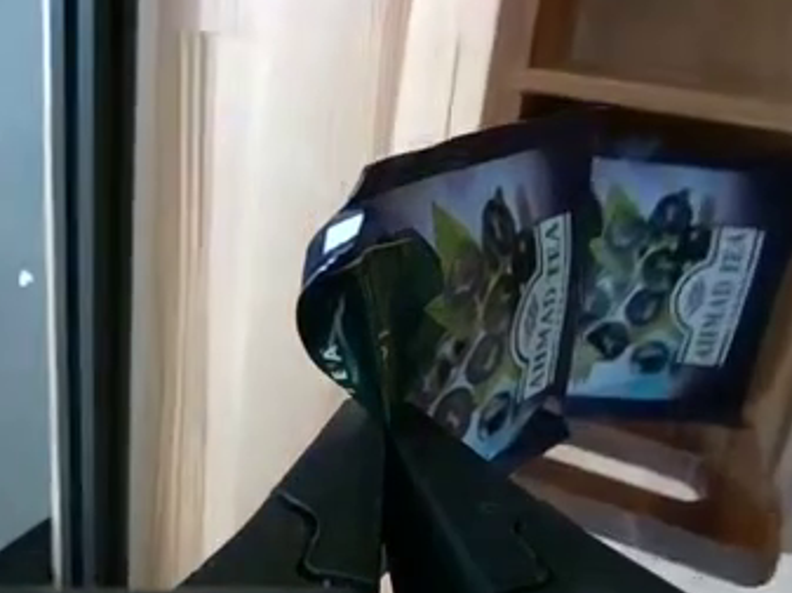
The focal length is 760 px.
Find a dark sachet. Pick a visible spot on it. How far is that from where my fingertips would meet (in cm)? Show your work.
Where the fingertips would meet: pixel (396, 445), depth ≈ 11.0 cm
Dark sachet: pixel (546, 260), depth ≈ 12.7 cm
Forward = object depth - fingertip depth = 12.7 - 11.0 = 1.7 cm
Right of the fingertips ≈ 2.7 cm
Down from the fingertips ≈ -2.8 cm
Straight-line distance = sqrt(forward^2 + right^2 + down^2) = sqrt(1.7^2 + 2.7^2 + (-2.8)^2) = 4.2 cm
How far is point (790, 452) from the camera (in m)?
0.144
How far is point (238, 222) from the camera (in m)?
0.250
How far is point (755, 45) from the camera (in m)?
0.163
